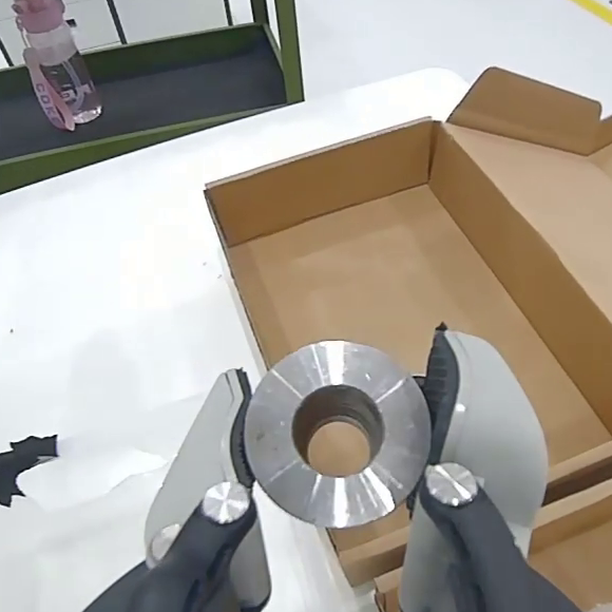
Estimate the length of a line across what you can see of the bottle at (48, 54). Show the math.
Actual span ~ 8.7 cm
Edges: (25, 63), (75, 45)
Span in pixels = sqrt((75 - 25)**2 + (63 - 45)**2) = 53 px
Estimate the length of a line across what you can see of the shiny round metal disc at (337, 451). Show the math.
Actual span ~ 4.2 cm
Edges: (337, 341), (337, 527)
Span in pixels = 527 - 341 = 186 px
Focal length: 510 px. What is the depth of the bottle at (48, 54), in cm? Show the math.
Distance from the camera = focal length * actual span / span in pixels = 510 * 8.7 / 53 = 83.7 cm
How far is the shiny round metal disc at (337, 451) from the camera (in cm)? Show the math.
Distance from the camera = focal length * actual span / span in pixels = 510 * 4.2 / 186 = 11.5 cm
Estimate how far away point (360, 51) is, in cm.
189.1
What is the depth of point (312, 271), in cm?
43.6
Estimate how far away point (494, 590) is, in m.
0.072
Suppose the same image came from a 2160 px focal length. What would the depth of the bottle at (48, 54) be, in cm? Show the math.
Distance from the camera = focal length * actual span / span in pixels = 2160 * 8.7 / 53 = 354.6 cm
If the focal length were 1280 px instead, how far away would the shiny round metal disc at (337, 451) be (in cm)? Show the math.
Distance from the camera = focal length * actual span / span in pixels = 1280 * 4.2 / 186 = 28.9 cm
